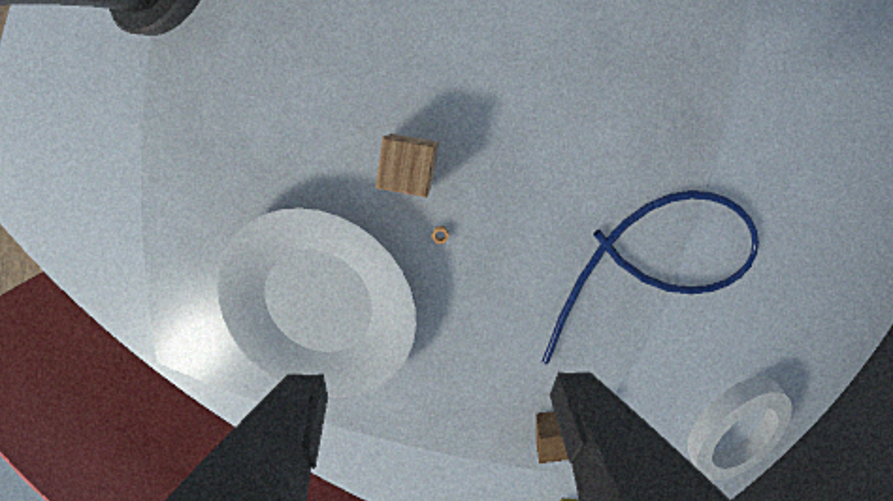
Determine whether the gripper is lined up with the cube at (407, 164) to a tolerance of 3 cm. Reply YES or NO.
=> YES
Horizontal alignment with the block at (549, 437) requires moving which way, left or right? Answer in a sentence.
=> Aligning the TCP with the block at (549, 437) requires a shift to the right.
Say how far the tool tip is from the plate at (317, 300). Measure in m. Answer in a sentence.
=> Measured from the fingertips, the plate at (317, 300) is 0.188 m away.
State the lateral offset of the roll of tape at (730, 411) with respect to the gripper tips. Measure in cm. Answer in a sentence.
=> The horizontal offset in the image from the tool tip to the roll of tape at (730, 411) is 26.2 cm to the right.
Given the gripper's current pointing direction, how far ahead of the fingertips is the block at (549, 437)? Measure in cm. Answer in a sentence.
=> Depth-wise, along the approach, the block at (549, 437) lies in front of the fingers by 8.8 cm.
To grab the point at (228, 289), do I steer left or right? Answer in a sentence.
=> Horizontally, the point at (228, 289) is offset from the gripper to the left.
